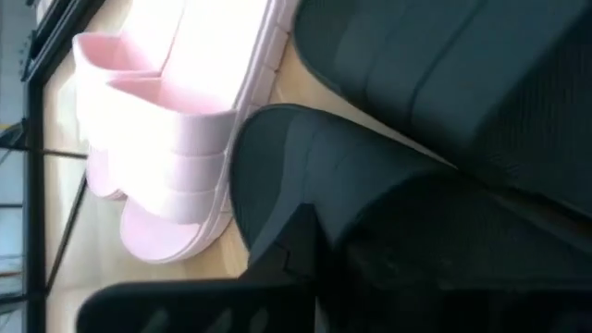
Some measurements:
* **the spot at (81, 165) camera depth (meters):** 0.364
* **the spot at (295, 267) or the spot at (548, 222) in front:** spot at (295, 267)
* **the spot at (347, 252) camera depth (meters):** 0.075
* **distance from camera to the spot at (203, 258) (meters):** 0.225
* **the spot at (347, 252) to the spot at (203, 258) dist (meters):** 0.177
